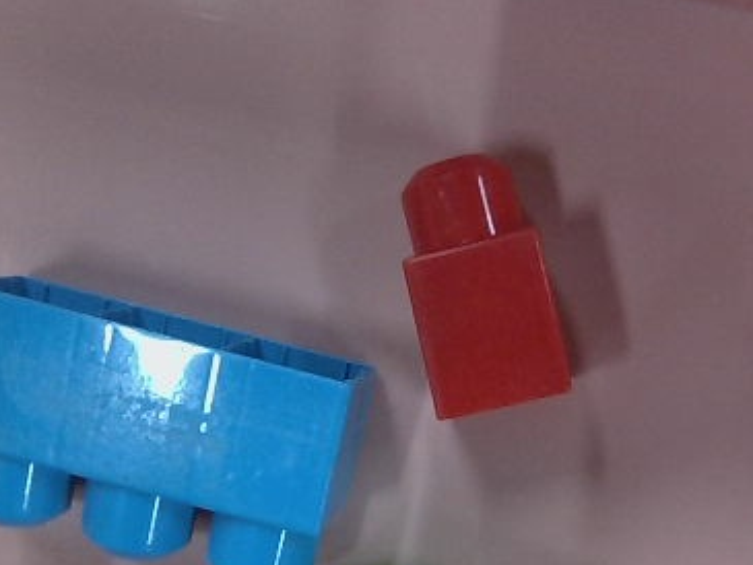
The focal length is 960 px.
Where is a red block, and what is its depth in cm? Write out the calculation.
Location: (475, 273)
Endpoints: (450, 159), (506, 404)
Size in the image = √((506 − 450)² + (404 − 159)²) = 251 px
True size ≈ 5.7 cm
Depth = focal length × true size ÷ size in the image = 960 × 5.7 ÷ 251 = 21.8 cm
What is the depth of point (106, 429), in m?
0.22
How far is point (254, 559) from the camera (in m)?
0.23
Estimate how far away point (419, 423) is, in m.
0.25
